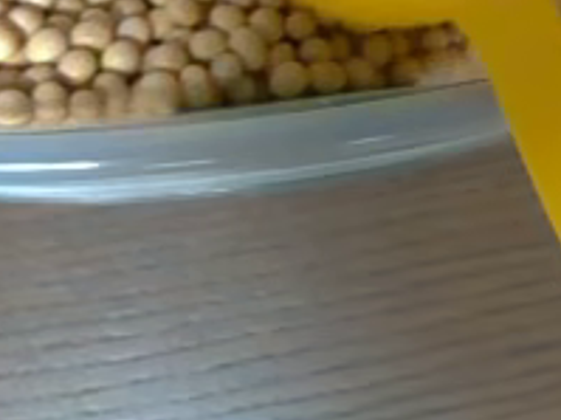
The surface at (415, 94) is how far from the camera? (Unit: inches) Looks like 6.2 in.
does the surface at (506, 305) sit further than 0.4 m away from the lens no
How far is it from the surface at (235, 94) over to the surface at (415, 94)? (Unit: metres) Roughly 0.036 m.
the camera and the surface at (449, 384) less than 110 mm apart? no
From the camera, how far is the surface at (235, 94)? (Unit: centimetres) The depth is 17.5 cm.
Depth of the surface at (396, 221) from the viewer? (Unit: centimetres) Roughly 22.5 cm from the viewpoint.
